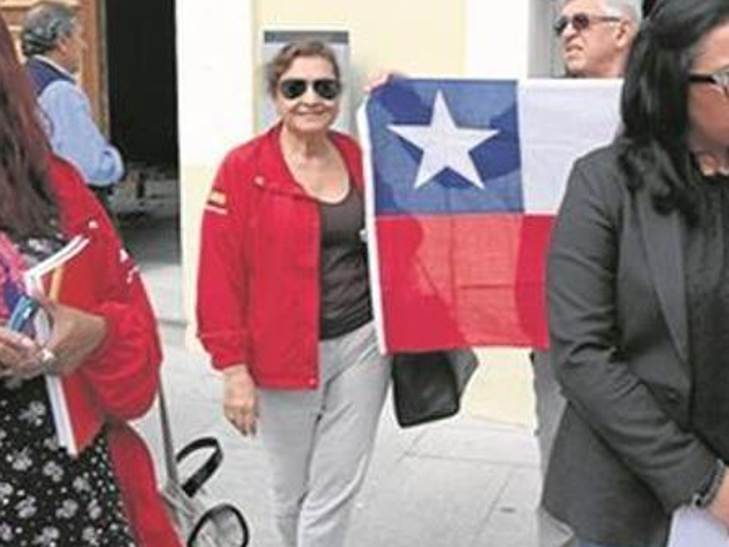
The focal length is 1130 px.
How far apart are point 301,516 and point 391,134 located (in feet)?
3.81

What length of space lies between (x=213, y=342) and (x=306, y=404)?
1.06ft

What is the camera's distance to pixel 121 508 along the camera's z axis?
2317 mm

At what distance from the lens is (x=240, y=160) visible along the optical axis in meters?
3.22

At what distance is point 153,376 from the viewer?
2283mm

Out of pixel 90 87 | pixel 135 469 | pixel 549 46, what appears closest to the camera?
pixel 135 469

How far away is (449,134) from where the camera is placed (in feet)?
11.3

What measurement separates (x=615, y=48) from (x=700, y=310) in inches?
57.4

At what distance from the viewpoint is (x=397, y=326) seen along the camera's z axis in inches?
132

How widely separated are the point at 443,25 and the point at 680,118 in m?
3.18

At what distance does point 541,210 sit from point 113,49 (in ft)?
29.3

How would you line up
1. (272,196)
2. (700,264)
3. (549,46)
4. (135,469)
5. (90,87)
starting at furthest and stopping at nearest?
(90,87), (549,46), (272,196), (135,469), (700,264)

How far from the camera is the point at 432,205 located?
3.52 metres

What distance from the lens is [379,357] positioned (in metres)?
3.36

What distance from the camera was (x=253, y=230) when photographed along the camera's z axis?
3.18 meters

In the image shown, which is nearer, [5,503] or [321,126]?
[5,503]

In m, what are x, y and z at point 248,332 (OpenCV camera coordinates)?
(-0.32, 0.16, 3.21)

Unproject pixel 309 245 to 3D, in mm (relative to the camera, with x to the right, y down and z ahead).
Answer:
(-149, -80, 3187)

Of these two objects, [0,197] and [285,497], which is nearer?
[0,197]

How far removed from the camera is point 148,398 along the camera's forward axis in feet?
7.45

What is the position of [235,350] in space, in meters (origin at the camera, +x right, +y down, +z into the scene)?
(-0.35, 0.21, 3.19)

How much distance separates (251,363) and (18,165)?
118cm

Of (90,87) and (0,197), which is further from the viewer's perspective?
(90,87)
